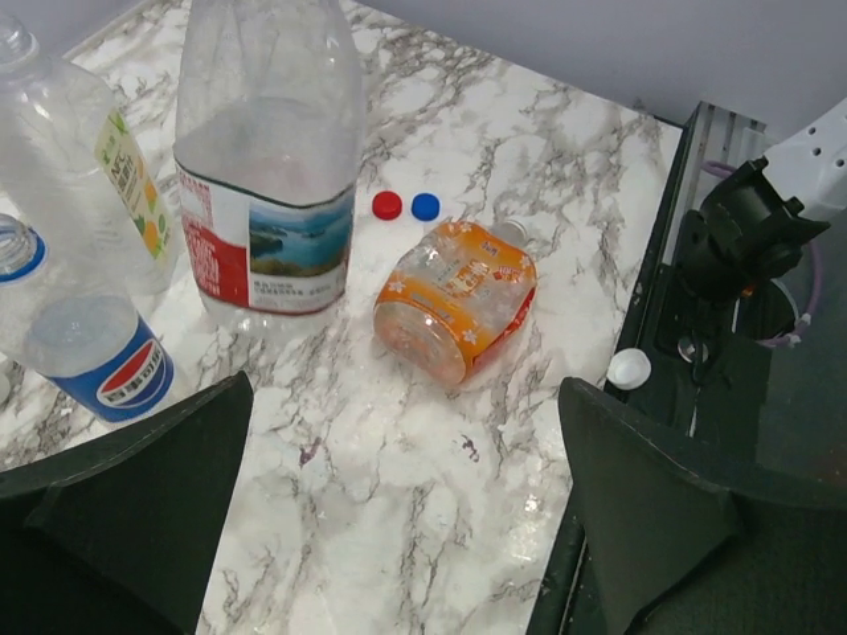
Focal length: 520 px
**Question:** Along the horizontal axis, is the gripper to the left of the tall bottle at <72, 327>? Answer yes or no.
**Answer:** no

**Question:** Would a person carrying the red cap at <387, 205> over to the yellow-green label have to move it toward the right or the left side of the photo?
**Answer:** left

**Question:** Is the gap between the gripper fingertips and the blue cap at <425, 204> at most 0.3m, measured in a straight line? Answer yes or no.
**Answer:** no

